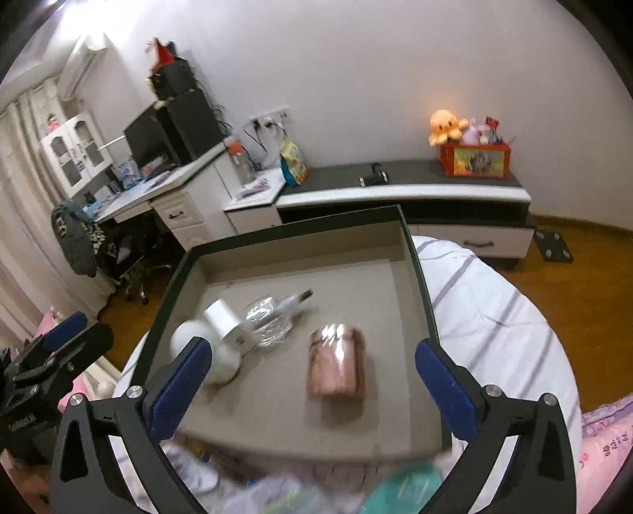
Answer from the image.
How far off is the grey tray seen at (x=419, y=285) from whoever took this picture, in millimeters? Approx. 184 millimeters.
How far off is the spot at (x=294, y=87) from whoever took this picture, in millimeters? Approx. 965 millimeters.
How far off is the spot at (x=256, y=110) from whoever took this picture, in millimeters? Approx. 1101 millimeters.
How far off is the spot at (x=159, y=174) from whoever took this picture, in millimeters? Approx. 1269 millimeters.
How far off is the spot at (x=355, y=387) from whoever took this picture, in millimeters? Approx. 153 millimeters.
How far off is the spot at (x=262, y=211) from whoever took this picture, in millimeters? Approx. 1146 millimeters.
